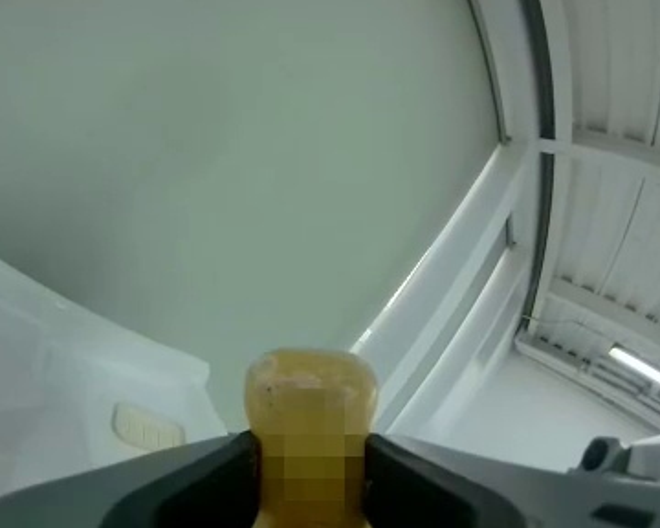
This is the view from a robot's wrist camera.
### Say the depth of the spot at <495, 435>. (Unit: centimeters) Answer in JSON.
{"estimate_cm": 296.3}

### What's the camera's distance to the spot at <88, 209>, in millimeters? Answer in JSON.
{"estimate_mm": 424}

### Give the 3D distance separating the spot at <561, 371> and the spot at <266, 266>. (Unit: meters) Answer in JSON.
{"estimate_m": 4.413}

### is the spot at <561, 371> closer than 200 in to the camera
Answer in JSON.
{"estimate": true}

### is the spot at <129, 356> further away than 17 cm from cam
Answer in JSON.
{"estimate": true}

